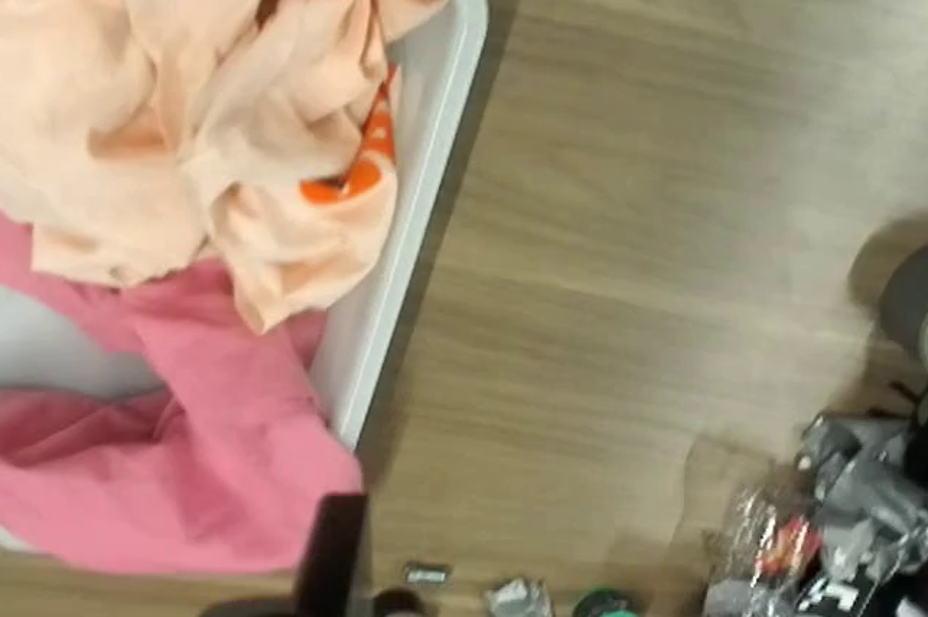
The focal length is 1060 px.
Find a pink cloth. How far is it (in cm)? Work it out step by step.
Position in the image: (173, 479)
Edge pixels: (91, 569), (182, 271)
Size in pixels = √((182 - 91)² + (569 - 271)²) = 312 px
Actual size ≈ 17.2 cm
Distance from the camera = focal length × actual size / size in pixels = 1060 × 17.2 / 312 = 58.4 cm
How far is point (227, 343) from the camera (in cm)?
56.5
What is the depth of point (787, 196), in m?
0.676
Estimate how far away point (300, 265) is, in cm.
53.5
